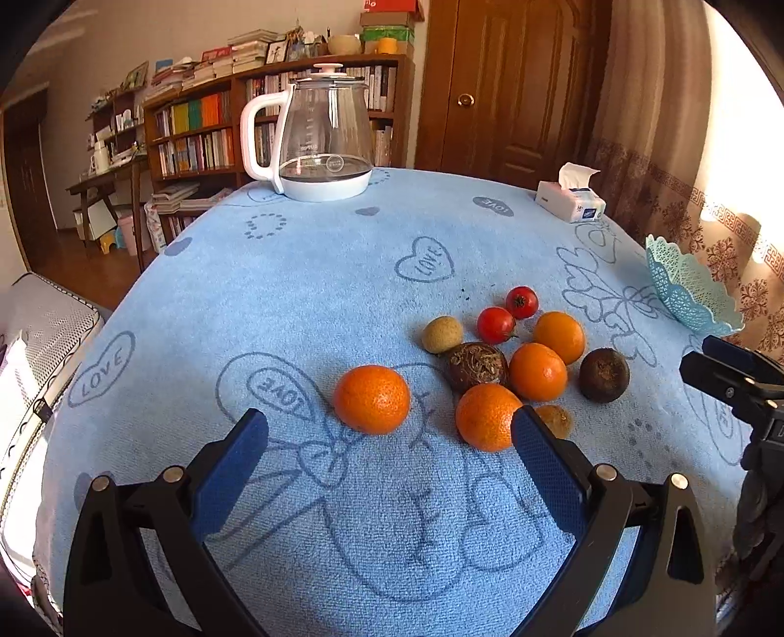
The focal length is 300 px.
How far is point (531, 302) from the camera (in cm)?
23.2
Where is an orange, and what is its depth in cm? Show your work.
Pixel: (371, 399)
Edge pixels: (333, 399), (409, 399)
Size in the image = 409 - 333 = 76 px
Physical size: about 3.8 cm
Distance = focal length * physical size / size in the image = 300 * 3.8 / 76 = 15.0 cm
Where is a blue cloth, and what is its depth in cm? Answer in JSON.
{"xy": [406, 531], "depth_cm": 11.7}
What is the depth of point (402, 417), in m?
0.148
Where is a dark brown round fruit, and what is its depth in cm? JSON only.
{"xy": [602, 370], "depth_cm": 17.7}
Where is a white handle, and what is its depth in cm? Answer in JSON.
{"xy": [268, 173], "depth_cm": 38.2}
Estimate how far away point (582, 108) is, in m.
0.919
